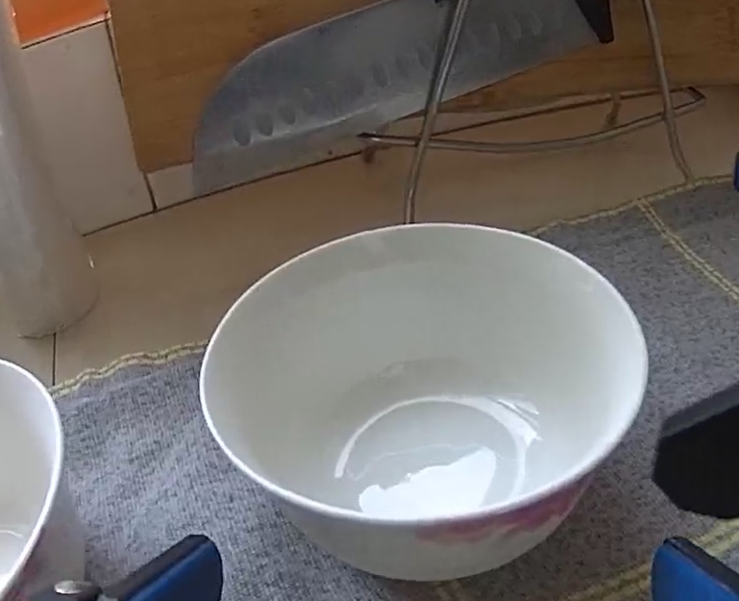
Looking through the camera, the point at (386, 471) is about 20.2 cm away.
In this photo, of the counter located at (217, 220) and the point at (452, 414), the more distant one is the counter located at (217, 220).
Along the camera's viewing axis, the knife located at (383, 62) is 27.7 cm out.
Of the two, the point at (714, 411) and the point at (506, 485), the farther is the point at (506, 485).
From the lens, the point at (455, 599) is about 17.1 cm away.
